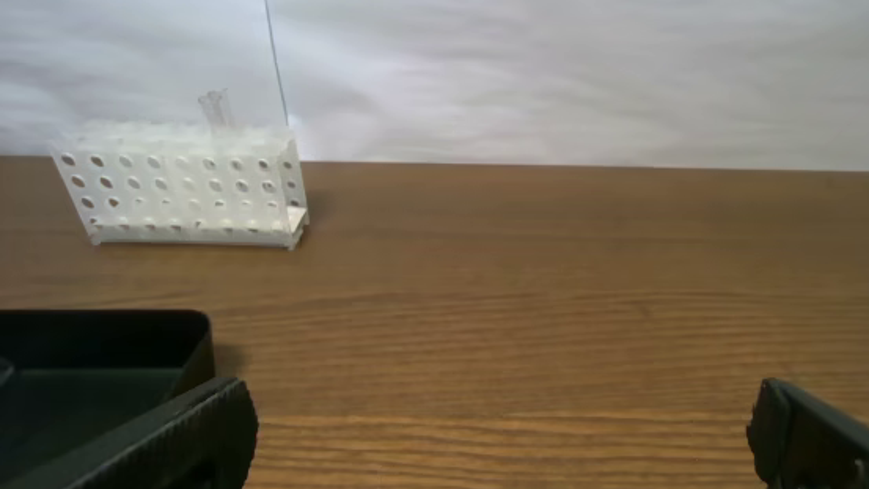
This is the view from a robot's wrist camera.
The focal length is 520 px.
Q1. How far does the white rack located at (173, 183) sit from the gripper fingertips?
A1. roughly 43.6 centimetres

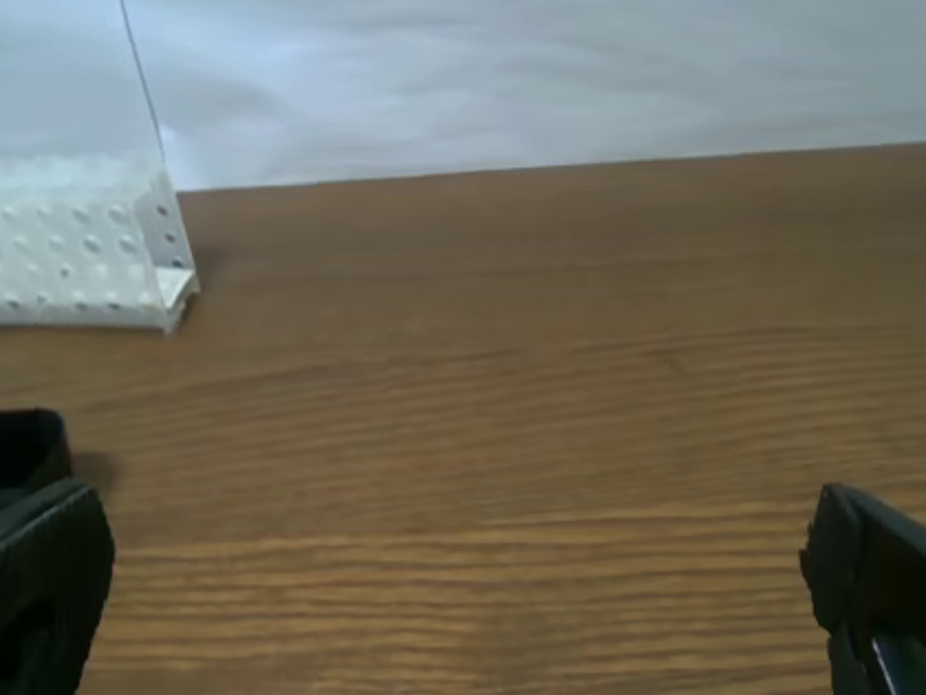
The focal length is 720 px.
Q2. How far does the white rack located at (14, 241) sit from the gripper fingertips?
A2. roughly 43.6 centimetres

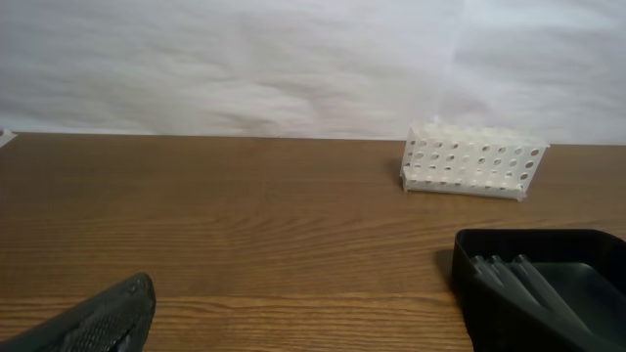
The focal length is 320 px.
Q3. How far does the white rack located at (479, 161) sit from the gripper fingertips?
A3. roughly 44.9 centimetres

